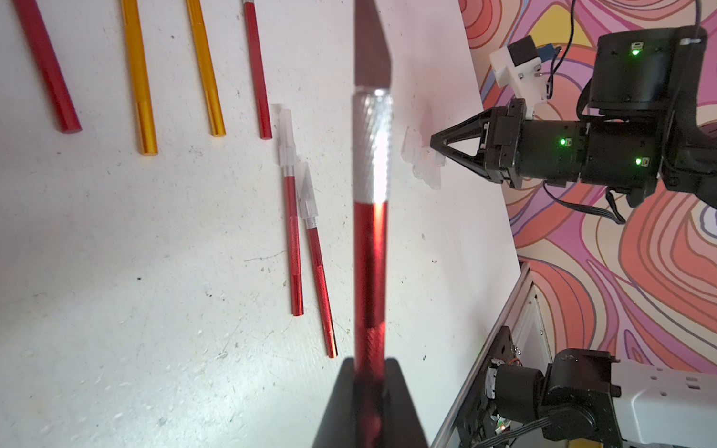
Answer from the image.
- What is the distance between the camera and pixel (593, 379)? Report lengths in cm. Format: JSON
- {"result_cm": 36.1}
- What is the distance between the camera and pixel (40, 67)? Report lengths in cm. Format: JSON
- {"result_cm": 14.3}
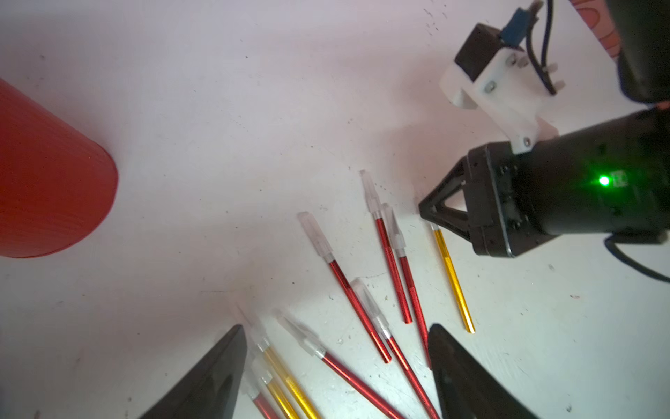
- What is the distance between the camera and pixel (197, 31)? Report lengths in cm. Format: JSON
- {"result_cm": 27.5}
- What is the distance between the camera and pixel (527, 241)? Report lengths in cm. Format: JSON
- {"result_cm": 14.4}
